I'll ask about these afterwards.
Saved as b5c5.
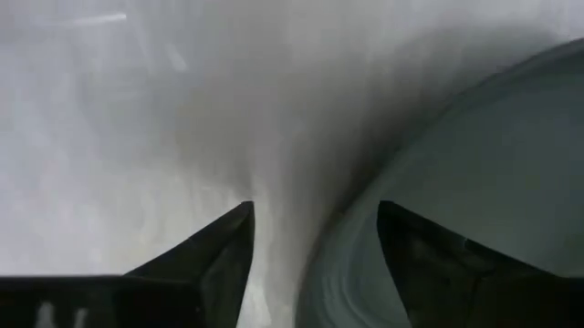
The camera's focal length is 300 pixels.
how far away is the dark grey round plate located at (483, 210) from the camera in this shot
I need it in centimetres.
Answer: Around 13.1 centimetres.
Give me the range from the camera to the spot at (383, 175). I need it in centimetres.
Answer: Around 12.1 centimetres.
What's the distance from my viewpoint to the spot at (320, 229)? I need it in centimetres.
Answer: Around 12.7 centimetres.
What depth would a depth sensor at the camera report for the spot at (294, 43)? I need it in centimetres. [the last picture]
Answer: Around 9.5 centimetres.
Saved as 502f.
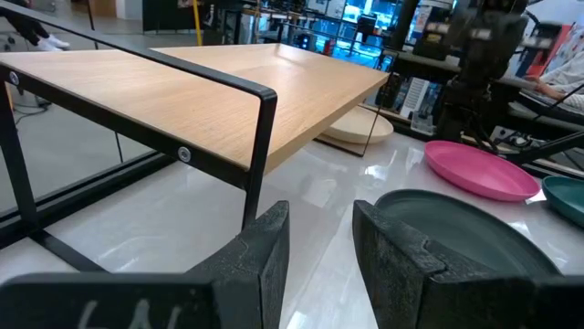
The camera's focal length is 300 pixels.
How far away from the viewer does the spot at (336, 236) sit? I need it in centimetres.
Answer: Around 32.9 centimetres.
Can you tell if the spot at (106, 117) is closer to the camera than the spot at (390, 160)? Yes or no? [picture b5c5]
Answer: Yes.
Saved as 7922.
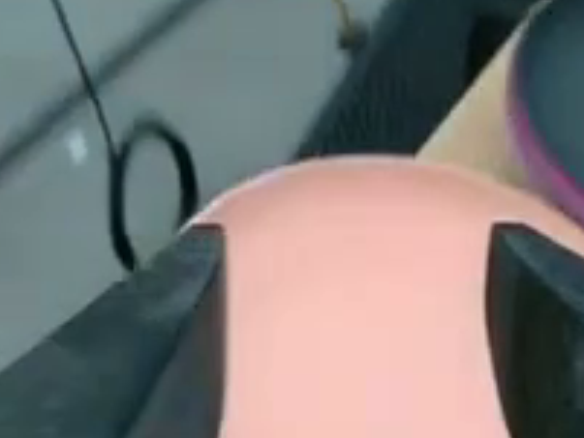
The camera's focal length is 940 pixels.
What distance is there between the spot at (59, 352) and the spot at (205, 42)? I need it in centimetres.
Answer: Around 208.9 centimetres.
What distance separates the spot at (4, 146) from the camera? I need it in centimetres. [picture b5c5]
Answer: Around 9.2 centimetres.
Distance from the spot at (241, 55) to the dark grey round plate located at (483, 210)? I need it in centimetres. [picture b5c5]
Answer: Around 12.1 centimetres.
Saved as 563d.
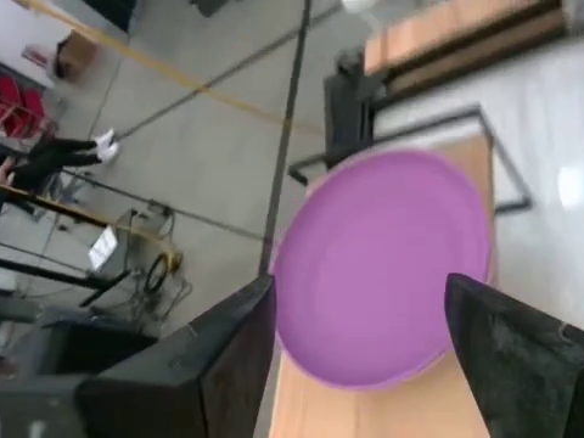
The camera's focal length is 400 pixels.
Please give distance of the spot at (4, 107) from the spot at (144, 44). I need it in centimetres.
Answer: Around 224.1 centimetres.
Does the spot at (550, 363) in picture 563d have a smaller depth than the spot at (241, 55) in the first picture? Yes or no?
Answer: Yes.
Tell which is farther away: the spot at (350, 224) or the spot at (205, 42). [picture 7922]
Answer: The spot at (205, 42).
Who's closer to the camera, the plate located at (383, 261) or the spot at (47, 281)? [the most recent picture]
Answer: The plate located at (383, 261).
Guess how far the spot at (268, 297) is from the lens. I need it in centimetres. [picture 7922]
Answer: Around 38.6 centimetres.
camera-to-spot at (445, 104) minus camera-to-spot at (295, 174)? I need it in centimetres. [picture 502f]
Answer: Around 20.2 centimetres.
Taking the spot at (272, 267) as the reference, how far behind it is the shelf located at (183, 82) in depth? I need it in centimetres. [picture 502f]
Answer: Around 13.7 centimetres.
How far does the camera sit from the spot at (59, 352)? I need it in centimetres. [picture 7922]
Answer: Around 7.5 centimetres.
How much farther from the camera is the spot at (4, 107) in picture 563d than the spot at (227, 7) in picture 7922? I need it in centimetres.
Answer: 329.2 centimetres.
